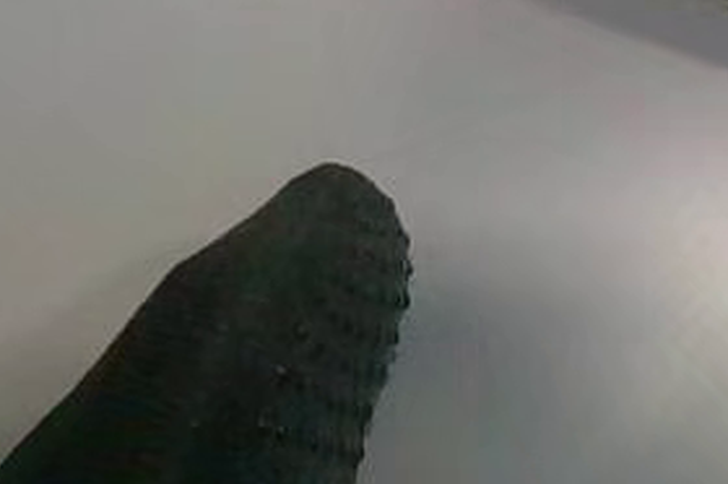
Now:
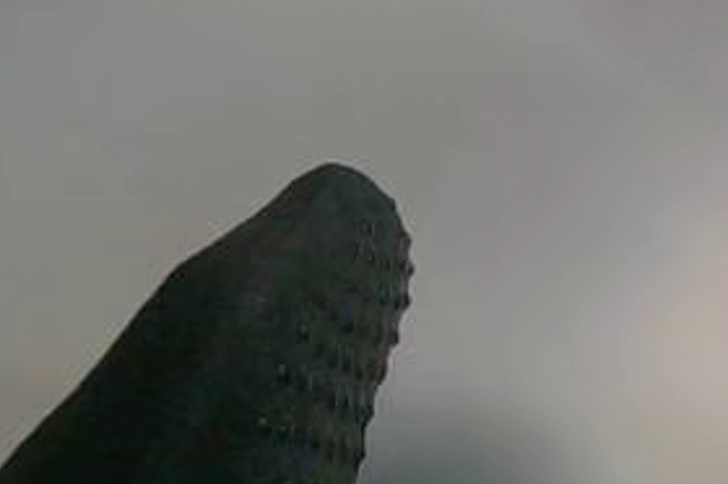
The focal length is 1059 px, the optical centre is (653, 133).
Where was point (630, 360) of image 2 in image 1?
out of view
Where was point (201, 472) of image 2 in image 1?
on the gripper
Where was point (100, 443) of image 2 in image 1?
on the gripper
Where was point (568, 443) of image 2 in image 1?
out of view
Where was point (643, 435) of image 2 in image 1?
out of view
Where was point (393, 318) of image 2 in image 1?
on the gripper
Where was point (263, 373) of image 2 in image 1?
on the gripper
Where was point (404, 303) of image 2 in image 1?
on the gripper
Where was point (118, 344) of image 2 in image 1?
on the gripper
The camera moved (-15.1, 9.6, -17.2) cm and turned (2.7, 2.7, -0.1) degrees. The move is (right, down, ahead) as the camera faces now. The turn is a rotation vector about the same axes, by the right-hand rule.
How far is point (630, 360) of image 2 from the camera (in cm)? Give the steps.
Same point in image 1: out of view, so can't triangulate
Depth by eye ≈ 13.6 cm
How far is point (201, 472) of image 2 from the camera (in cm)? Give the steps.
Same point in image 1: it moves with the camera, so can't triangulate
Depth by eye ≈ 6.2 cm
